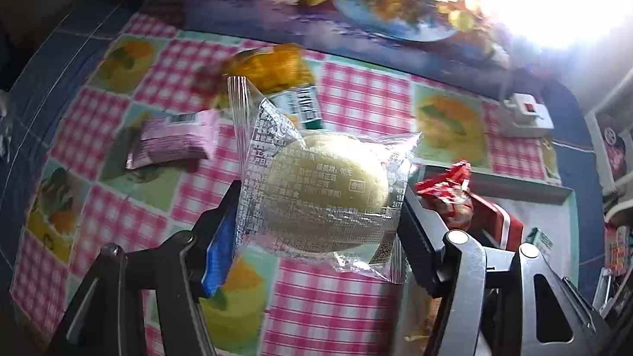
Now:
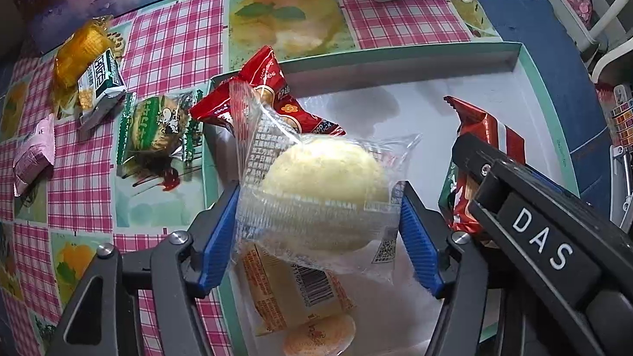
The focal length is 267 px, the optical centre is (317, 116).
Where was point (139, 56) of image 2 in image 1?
[333, 105]
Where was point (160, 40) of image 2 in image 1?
[354, 100]
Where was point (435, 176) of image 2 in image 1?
hidden
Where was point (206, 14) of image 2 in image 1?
[397, 97]
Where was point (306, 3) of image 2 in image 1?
[465, 121]
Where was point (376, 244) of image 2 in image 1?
moved
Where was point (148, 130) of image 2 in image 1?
hidden
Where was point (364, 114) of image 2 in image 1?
hidden
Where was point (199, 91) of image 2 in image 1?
hidden
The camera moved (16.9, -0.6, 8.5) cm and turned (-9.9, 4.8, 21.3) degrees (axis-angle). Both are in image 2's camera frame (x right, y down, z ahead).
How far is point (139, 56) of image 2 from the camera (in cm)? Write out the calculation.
Match in image 1: (333, 105)
Lens distortion: too large to triangulate
Depth ~ 23.4 cm
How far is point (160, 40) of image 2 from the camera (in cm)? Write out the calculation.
Match in image 1: (354, 100)
Lens distortion: too large to triangulate
Depth ~ 24.2 cm
